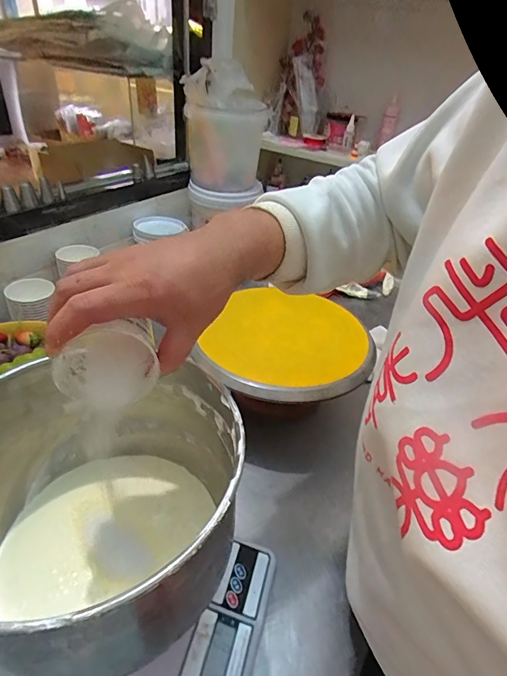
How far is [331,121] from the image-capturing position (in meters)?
1.203

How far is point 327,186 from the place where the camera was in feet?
1.167

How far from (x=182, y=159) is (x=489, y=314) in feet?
3.646

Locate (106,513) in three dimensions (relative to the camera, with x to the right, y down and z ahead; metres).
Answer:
(-0.144, 0.172, 0.386)

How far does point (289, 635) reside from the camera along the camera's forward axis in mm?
406

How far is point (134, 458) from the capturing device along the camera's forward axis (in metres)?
0.443

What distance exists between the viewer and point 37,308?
2.339ft

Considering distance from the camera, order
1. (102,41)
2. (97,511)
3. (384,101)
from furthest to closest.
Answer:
1. (384,101)
2. (102,41)
3. (97,511)

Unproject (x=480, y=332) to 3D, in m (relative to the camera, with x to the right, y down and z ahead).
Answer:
(0.124, -0.003, 0.215)

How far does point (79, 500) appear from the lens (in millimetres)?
398

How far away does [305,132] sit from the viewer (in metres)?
1.270

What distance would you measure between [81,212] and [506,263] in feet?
2.894

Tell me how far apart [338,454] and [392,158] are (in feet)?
1.334

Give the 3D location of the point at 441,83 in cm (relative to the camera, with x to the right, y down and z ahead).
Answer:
(53.2, -71.8, 111.3)

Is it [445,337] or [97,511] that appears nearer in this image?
[445,337]

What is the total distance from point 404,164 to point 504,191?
0.458 ft

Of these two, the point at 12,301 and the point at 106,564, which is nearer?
the point at 106,564

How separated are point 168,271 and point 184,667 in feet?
1.169

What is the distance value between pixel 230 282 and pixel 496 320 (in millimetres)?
178

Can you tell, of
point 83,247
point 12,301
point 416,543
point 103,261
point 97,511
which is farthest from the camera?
point 83,247

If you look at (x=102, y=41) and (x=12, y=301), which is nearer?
(x=12, y=301)

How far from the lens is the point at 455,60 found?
1.081 meters

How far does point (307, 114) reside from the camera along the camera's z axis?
1.258 metres
